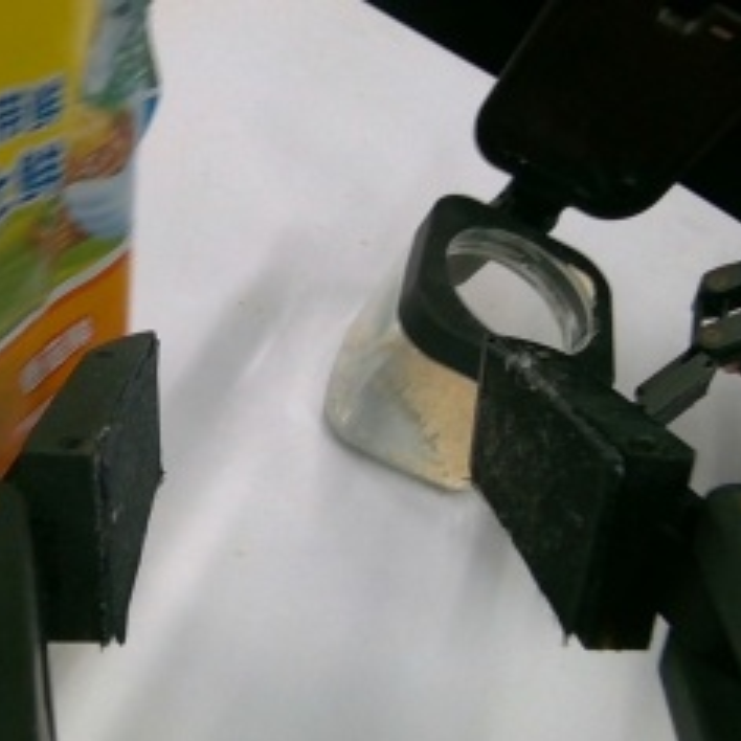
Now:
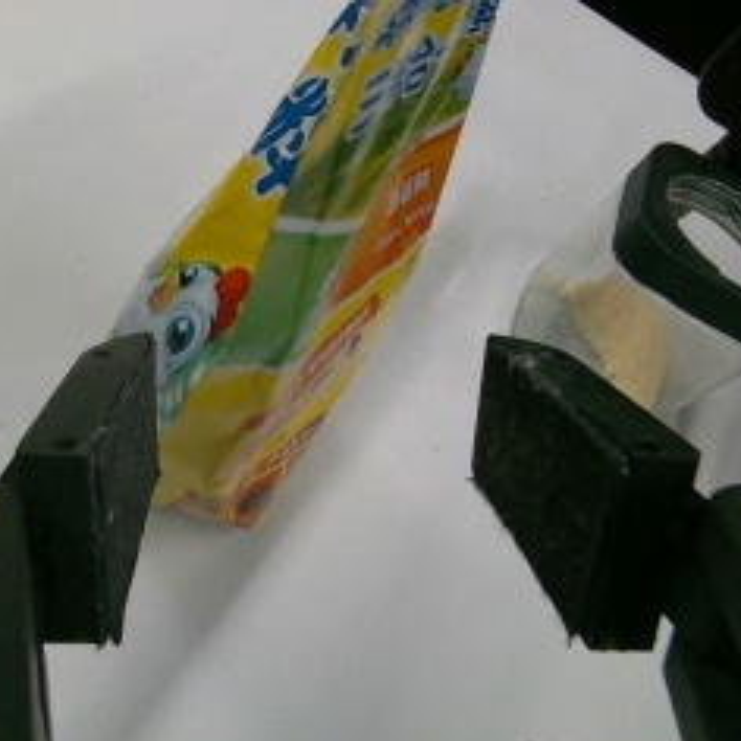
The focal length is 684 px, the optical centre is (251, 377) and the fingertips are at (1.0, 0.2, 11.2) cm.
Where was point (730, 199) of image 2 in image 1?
[520, 248]
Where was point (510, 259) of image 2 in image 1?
[324, 316]
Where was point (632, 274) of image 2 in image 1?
[417, 350]
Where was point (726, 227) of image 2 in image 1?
[524, 275]
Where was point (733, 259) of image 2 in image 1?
[530, 311]
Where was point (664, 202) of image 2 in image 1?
[442, 267]
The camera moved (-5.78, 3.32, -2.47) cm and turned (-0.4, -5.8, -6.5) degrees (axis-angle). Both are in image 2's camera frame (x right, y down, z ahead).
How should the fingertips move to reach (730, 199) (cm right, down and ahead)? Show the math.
Same point in image 1: (520, 248)
Lens distortion: small
Corrected for the turn = (520, 248) rotated by (0.4, 5.8, 6.5) degrees = (618, 274)
Disparity in x = 618 − 730 = -112 px
Pixels from centre = 618 − 251 = 367 px
Depth = (focal length × move right − pixels from centre × move ahead) ÷ disparity = (684 × (-5.78) − 367 × (-2.47)) ÷ (-112) = (-3953.52 − (-906.49)) ÷ (-112) = -3047.03 ÷ (-112) = 27.2 cm
Right of the camera ≈ 19.3 cm
Down from the camera ≈ -7.1 cm
Offset = (right, down, depth) − fingertips = (19.3, -7.1, 27.2) − (1.0, 0.2, 11.2) = (18.3, -7.3, 16.0) cm
Between the fingers? no
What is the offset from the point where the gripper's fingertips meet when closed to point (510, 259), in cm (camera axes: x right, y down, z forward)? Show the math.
Same point in image 1: (324, 316)
Lens distortion: small
Corrected for the turn = (324, 316) rotated by (0.4, 5.8, 6.5) degrees = (402, 323)
Disparity in x = 402 − 510 = -108 px
Pixels from centre = 402 − 251 = 151 px
Depth = (focal length × move right − pixels from centre × move ahead) ÷ disparity = (684 × (-5.78) − 151 × (-2.47)) ÷ (-108) = (-3953.52 − (-372.97)) ÷ (-108) = -3580.55 ÷ (-108) = 33.2 cm
Right of the camera = (x − centre x) × depth ÷ focal length = (510 − 251) × 33.2 ÷ 684 = 12.6 cm
Down from the camera = (y − centre y) × depth ÷ focal length = (259 − 377) × 33.2 ÷ 684 = -5.7 cm
Offset = (right, down, depth) − fingertips = (12.6, -5.7, 33.2) − (1.0, 0.2, 11.2) = (11.6, -5.9, 22.0) cm
Between the fingers? no
